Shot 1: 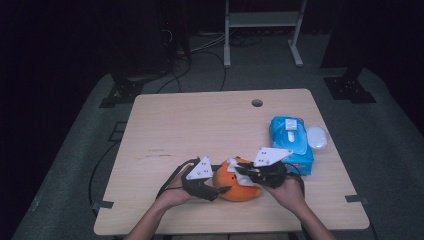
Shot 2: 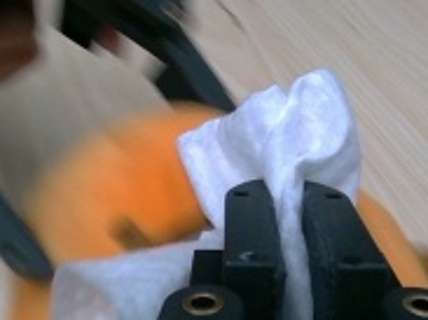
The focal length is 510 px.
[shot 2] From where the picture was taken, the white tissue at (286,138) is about 114 mm away.
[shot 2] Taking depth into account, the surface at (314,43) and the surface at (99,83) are 152 mm apart.
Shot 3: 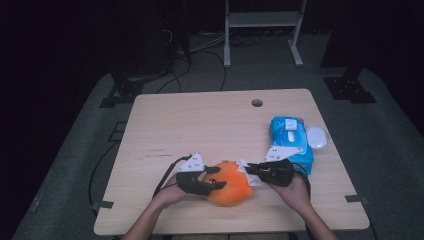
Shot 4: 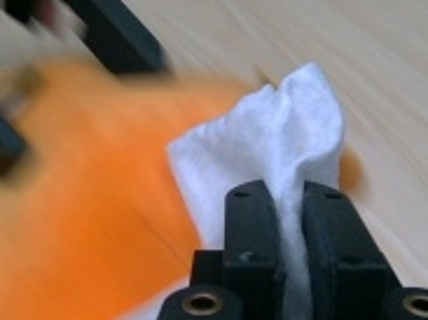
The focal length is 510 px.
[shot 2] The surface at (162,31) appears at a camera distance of 156 mm.
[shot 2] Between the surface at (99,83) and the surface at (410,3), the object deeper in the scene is the surface at (410,3).
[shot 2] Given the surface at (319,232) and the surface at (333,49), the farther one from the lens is the surface at (333,49).
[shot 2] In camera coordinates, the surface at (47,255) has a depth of 102 mm.
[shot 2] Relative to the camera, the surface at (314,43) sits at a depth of 359 mm.
